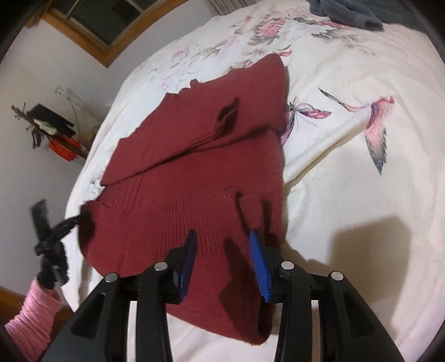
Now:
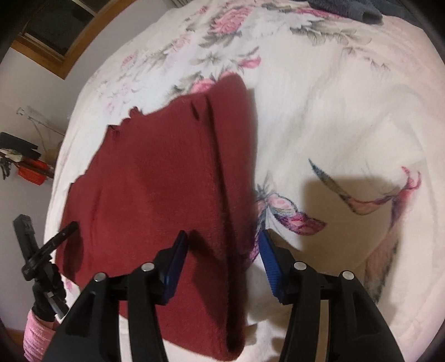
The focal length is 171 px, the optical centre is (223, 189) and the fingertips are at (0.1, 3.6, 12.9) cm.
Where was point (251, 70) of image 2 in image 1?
[286, 57]
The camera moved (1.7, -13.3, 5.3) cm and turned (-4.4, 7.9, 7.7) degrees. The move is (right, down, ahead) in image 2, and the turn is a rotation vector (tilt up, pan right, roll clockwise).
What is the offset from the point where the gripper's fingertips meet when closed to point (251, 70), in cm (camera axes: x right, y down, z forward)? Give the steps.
Match in image 1: (286, 57)
Lens distortion: too large to triangulate
Depth by eye ≈ 17.3 cm
Right of the camera ≈ 3.6 cm
Down from the camera ≈ -14.8 cm
From the fingertips = (right, down, depth) - fingertips = (3.6, -14.8, 17.3) - (0.1, 3.6, 12.9) = (3.5, -18.4, 4.4) cm
Would the fingertips close on that exact spot? no
